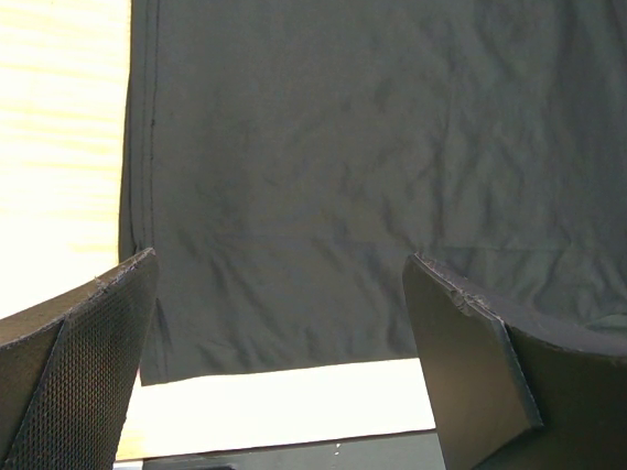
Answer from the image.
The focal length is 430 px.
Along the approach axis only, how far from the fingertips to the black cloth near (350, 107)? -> about 0.210 m
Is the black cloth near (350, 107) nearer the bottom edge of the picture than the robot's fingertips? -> no
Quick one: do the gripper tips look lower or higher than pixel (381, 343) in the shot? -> higher
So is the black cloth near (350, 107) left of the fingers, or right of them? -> right
